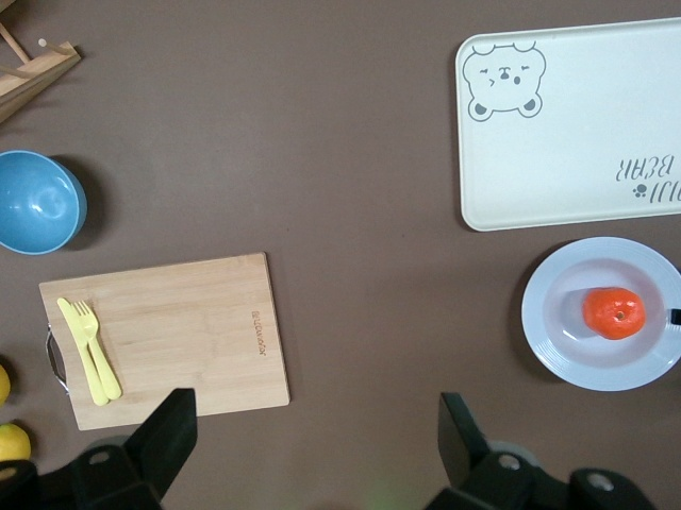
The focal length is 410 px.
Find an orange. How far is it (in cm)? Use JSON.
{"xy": [613, 310], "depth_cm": 57.4}
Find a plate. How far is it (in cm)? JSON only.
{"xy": [592, 361], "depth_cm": 63.4}
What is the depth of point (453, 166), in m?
0.589
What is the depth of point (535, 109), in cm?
57.6
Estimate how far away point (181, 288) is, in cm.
59.5
